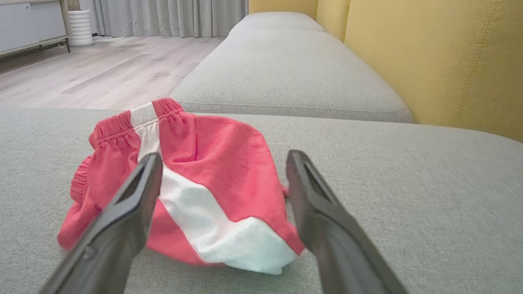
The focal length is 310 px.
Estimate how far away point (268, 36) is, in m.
1.239
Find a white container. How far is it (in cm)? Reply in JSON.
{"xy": [79, 16], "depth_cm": 312.4}
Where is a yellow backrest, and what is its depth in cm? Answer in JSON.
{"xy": [483, 19], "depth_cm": 50.2}
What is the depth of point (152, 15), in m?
3.752
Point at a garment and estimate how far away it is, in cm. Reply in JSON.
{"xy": [221, 224], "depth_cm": 21.4}
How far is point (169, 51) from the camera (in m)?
2.889
